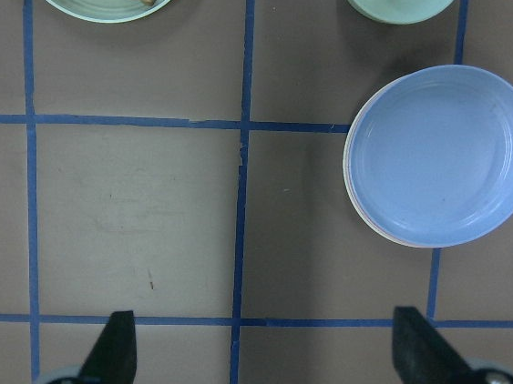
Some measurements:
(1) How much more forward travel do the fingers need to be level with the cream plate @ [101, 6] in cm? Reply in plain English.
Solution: The fingertips would come level with the cream plate @ [101, 6] after a forward move of 31.8 cm.
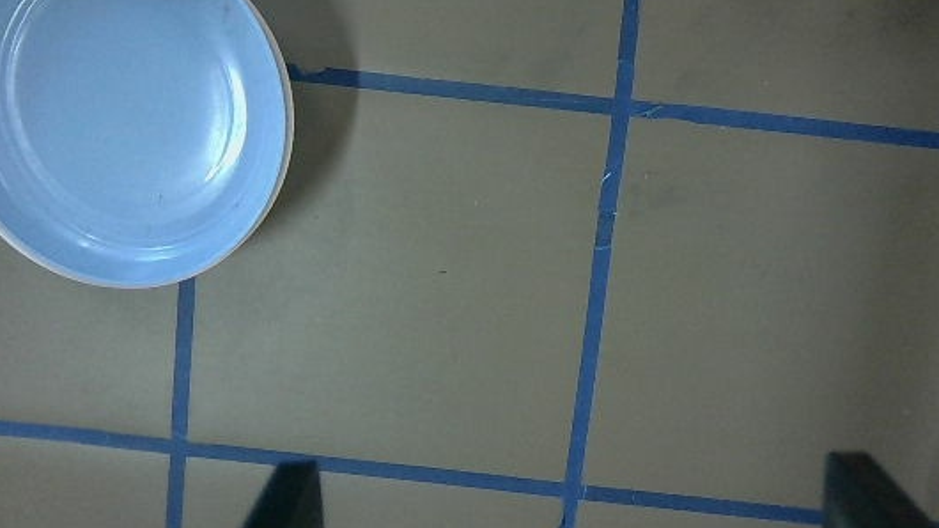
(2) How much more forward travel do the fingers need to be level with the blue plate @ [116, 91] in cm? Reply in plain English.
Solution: The fingertips would come level with the blue plate after a forward move of 32.9 cm.
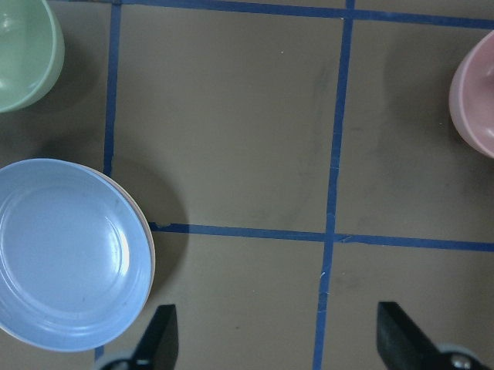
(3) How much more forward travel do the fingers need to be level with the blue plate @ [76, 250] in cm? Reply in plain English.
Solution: The fingertips would come level with the blue plate after a forward move of 22.6 cm.
